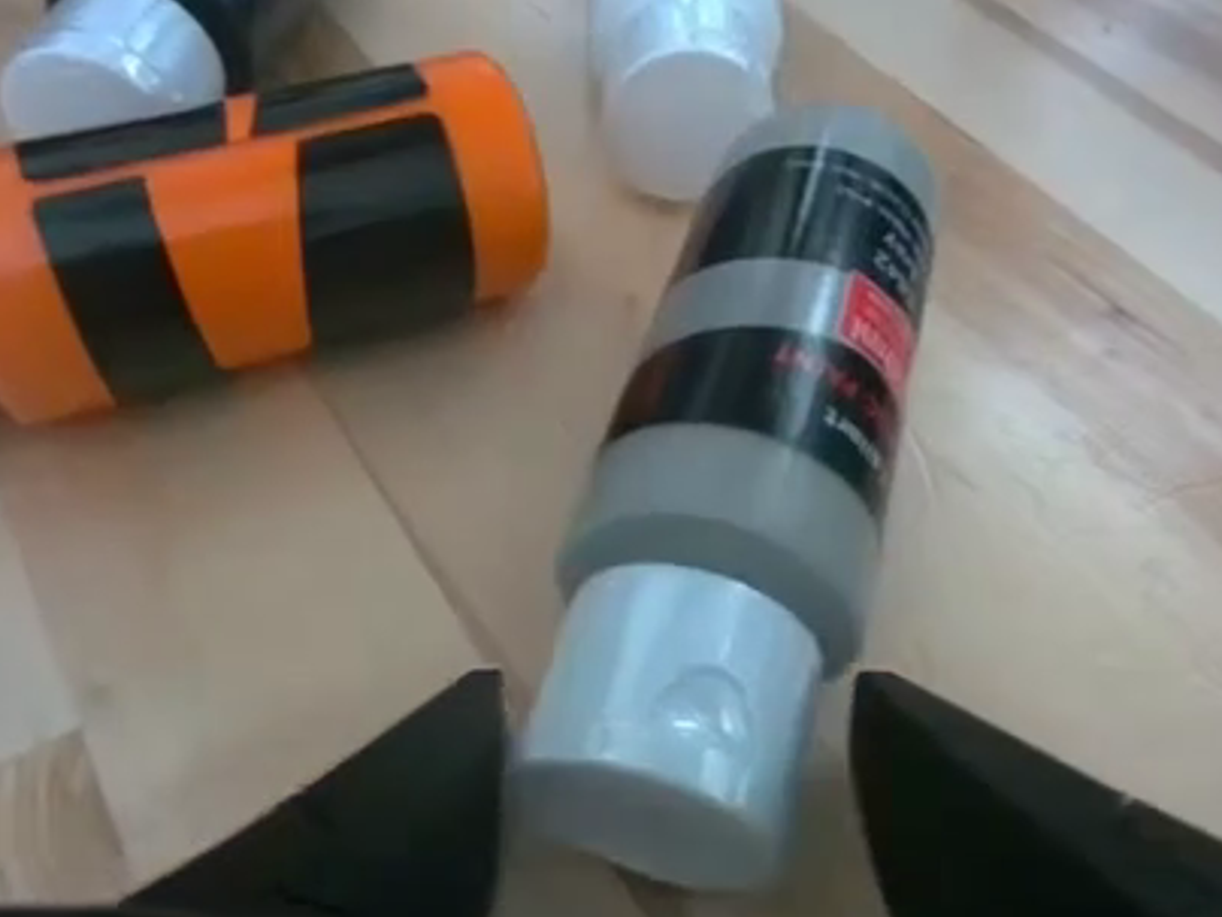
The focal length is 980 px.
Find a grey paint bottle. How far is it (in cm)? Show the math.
Location: (718, 555)
Opposite edges: (605, 442), (877, 533)
Apparent size = sqrt((877 - 605)**2 + (533 - 442)**2) = 287 px
Physical size ~ 2.9 cm
Distance = focal length * physical size / apparent size = 980 * 2.9 / 287 = 9.9 cm
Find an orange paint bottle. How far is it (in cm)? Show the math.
Location: (113, 261)
Opposite edges: (89, 131), (146, 400)
Apparent size = sqrt((146 - 89)**2 + (400 - 131)**2) = 275 px
Physical size ~ 3.2 cm
Distance = focal length * physical size / apparent size = 980 * 3.2 / 275 = 11.4 cm
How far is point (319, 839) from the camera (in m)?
0.066
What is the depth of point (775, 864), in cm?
8.7
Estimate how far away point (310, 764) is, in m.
0.109
